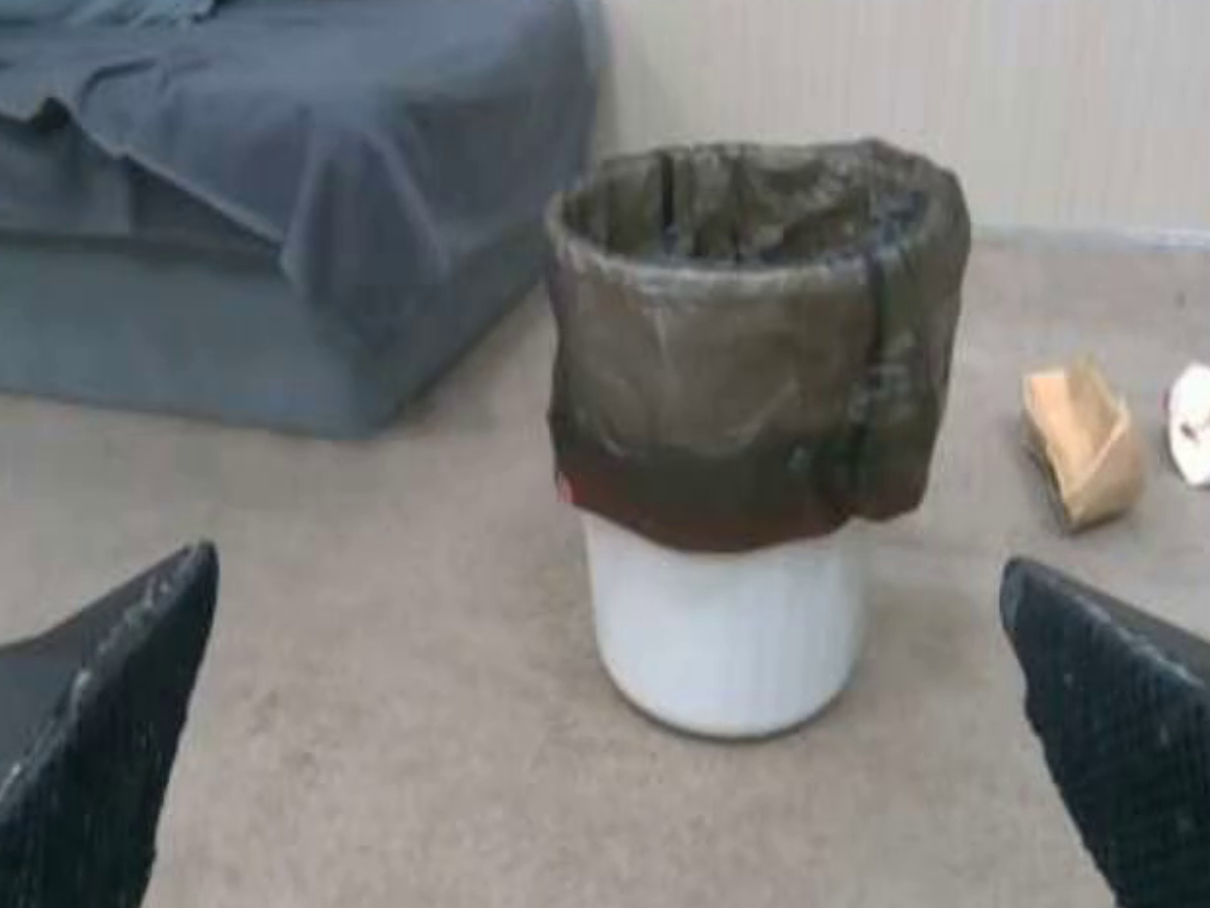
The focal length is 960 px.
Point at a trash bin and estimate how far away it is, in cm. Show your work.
Position in the image: (745, 433)
Opposite edges: (550, 437), (936, 441)
Span in the image = √((936 − 550)² + (441 − 437)²) = 386 px
Physical span ≈ 23.7 cm
Distance from the camera = focal length × physical span / span in the image = 960 × 23.7 / 386 = 58.9 cm
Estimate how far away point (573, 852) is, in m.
0.600
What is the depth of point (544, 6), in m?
1.309
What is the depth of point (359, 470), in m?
1.023
